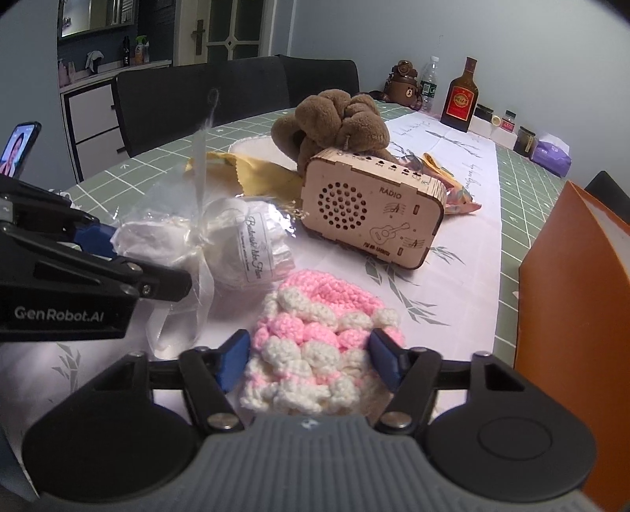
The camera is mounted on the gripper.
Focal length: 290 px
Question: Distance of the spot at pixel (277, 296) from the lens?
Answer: 15.7 cm.

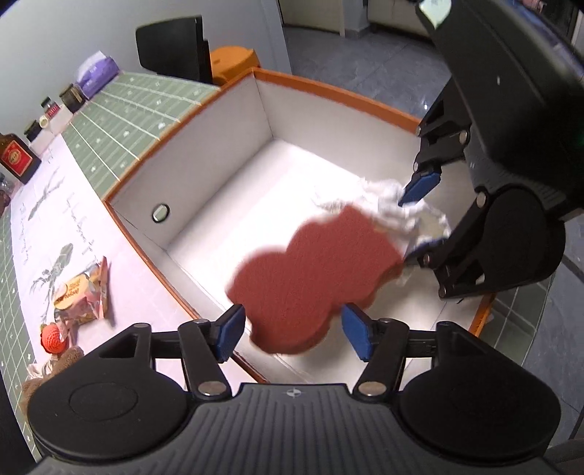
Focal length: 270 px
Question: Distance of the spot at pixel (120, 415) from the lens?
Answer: 4.3 cm.

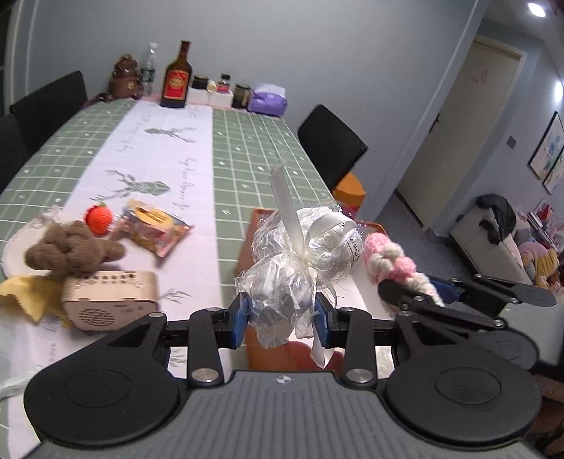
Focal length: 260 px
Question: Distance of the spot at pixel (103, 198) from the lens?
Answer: 39.9 cm.

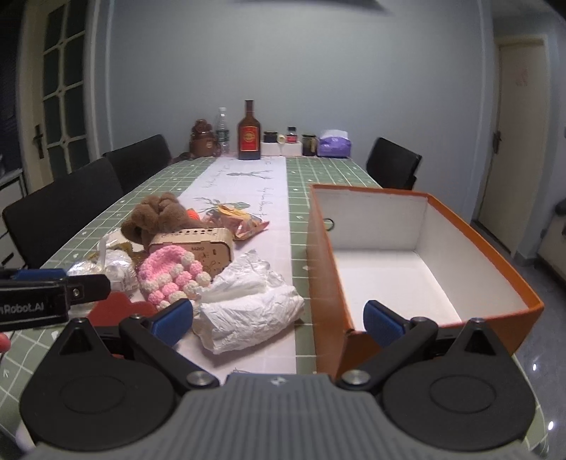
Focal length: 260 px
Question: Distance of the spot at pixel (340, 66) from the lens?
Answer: 101.0 cm.

